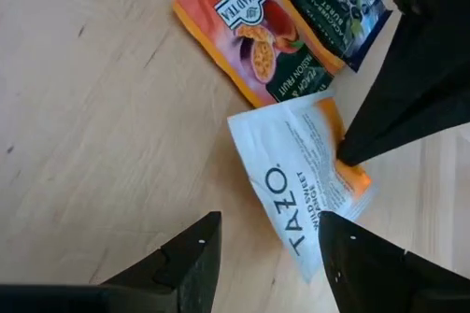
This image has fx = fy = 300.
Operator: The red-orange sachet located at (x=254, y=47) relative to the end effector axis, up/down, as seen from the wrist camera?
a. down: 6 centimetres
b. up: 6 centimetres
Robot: b. up: 6 centimetres
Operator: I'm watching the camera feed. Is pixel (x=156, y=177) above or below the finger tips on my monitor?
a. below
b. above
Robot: b. above
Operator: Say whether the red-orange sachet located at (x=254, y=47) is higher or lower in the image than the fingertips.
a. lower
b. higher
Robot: b. higher
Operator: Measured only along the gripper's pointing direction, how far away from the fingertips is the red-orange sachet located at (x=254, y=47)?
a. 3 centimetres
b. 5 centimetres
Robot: b. 5 centimetres
